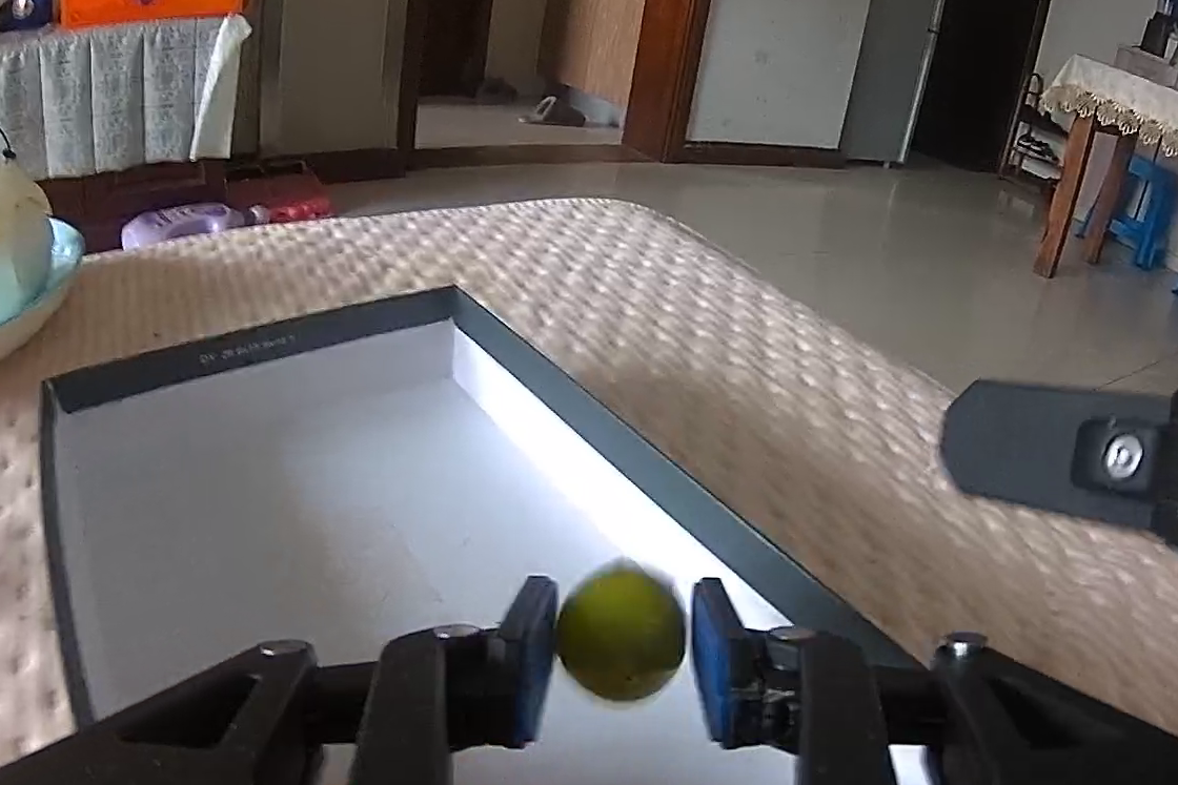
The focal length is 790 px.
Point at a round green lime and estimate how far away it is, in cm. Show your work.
Location: (622, 642)
Opposite edges: (575, 681), (671, 584)
Size in the image = sqrt((671 - 575)**2 + (681 - 584)**2) = 136 px
True size ~ 2.3 cm
Distance from the camera = focal length * true size / size in the image = 790 * 2.3 / 136 = 13.4 cm
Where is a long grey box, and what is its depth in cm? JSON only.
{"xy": [101, 542], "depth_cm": 21.2}
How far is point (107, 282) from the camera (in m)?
0.366
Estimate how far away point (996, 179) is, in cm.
371.3
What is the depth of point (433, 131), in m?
2.534
